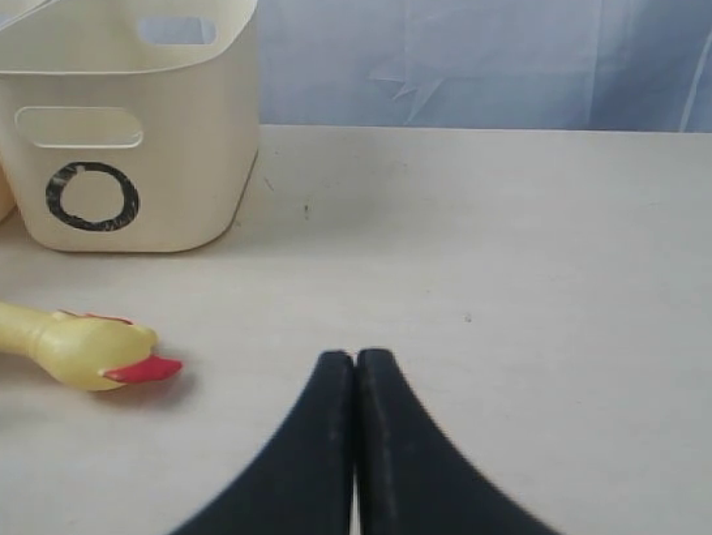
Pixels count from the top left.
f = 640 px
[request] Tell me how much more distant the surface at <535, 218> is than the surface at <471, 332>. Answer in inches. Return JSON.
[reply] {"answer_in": 4.4}
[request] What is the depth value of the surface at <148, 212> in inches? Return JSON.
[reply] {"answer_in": 18.2}
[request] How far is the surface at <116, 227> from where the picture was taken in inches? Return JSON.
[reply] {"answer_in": 18.6}
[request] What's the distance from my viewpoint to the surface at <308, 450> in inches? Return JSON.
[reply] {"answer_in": 3.3}
